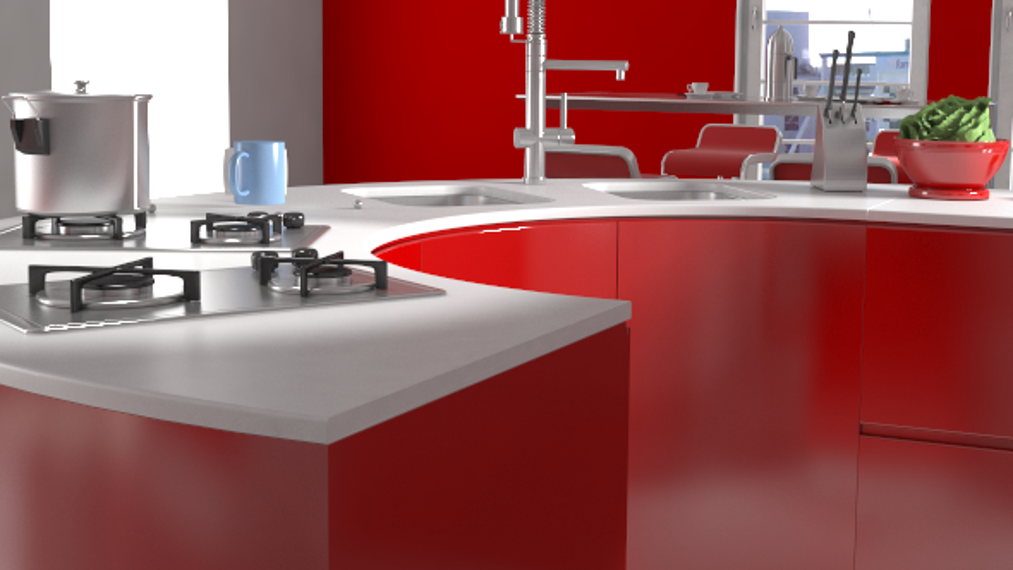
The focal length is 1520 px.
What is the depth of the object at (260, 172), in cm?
245.9
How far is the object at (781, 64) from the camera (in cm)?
582.0
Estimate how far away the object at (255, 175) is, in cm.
258.4
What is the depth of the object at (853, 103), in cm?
549.3
